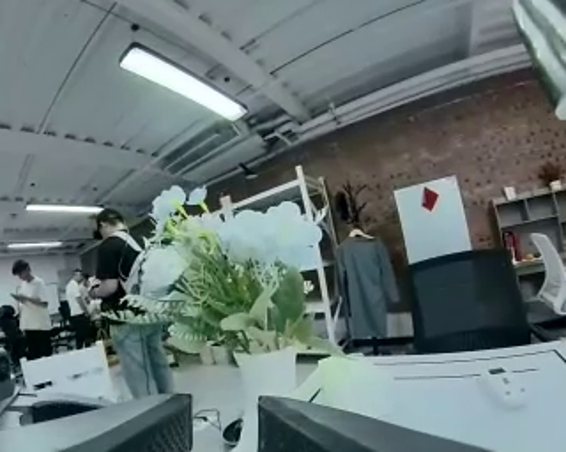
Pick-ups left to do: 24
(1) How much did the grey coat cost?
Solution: I can't tell the coat's price from a photo.
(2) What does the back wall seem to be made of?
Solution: The back wall seems to be made of brick.
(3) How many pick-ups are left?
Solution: There are 24 pick-ups left.
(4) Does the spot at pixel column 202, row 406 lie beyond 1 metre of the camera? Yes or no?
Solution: yes
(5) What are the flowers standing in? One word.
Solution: Vase
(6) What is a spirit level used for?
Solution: A spirit level is used to check whether a surface is level or upright.
